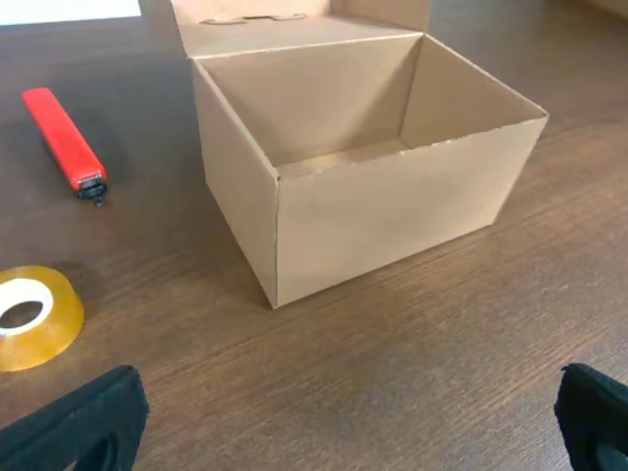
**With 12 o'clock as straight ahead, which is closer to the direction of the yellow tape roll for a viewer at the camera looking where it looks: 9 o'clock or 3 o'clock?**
9 o'clock

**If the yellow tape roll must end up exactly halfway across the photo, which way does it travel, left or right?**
right

